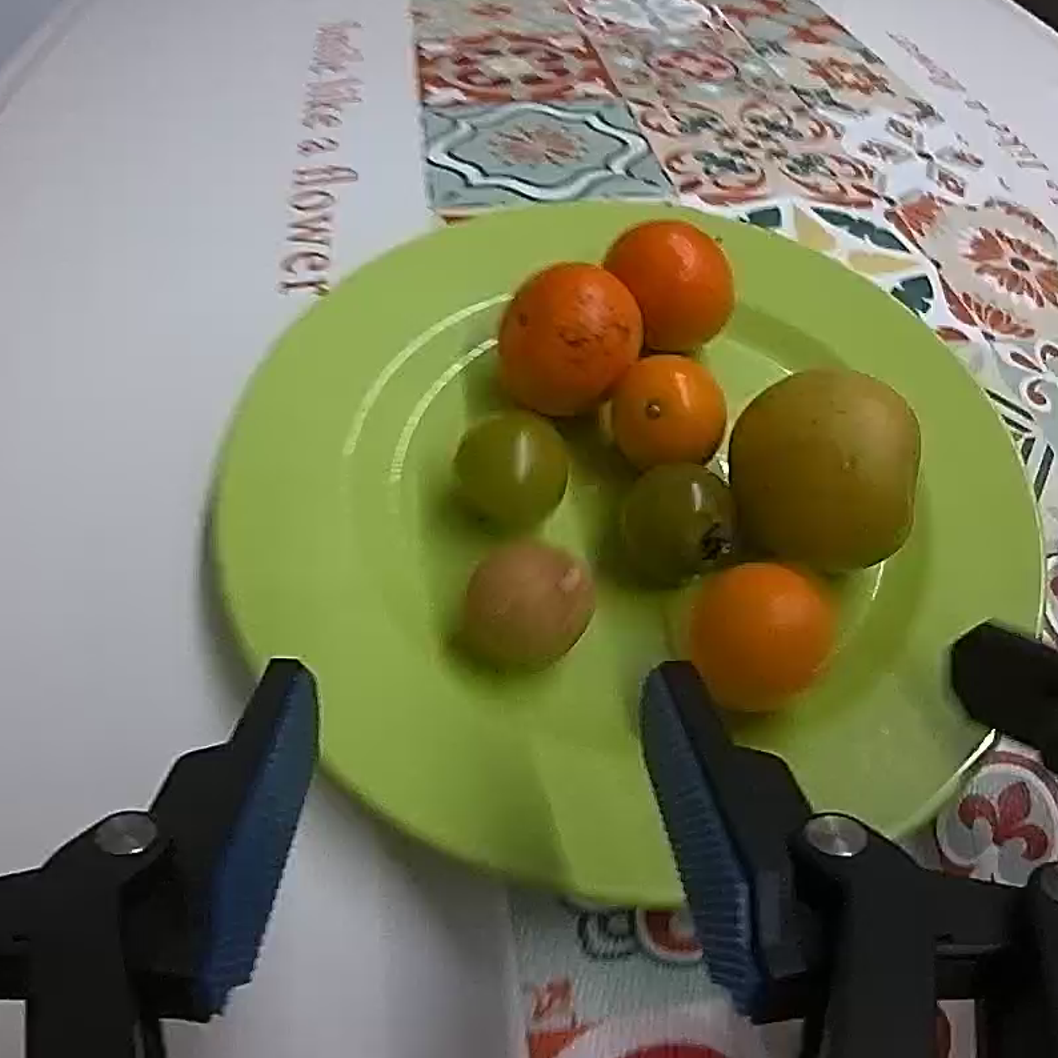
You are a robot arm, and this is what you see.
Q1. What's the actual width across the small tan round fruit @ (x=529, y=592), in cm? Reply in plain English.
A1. Just about 2.7 centimetres.

